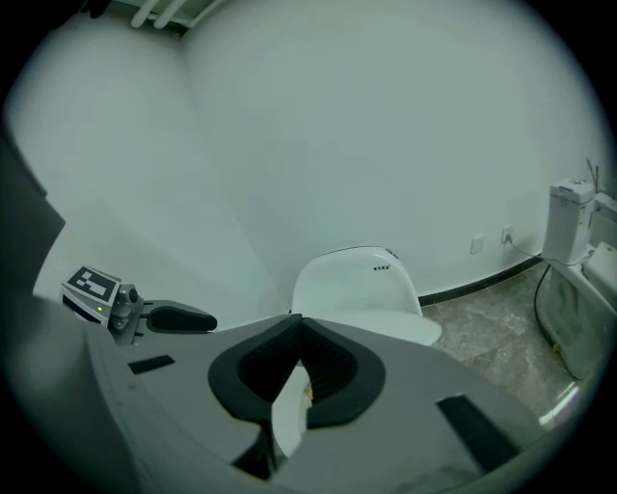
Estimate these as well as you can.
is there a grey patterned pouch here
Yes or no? No
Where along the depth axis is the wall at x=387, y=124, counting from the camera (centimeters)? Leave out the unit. 43.7
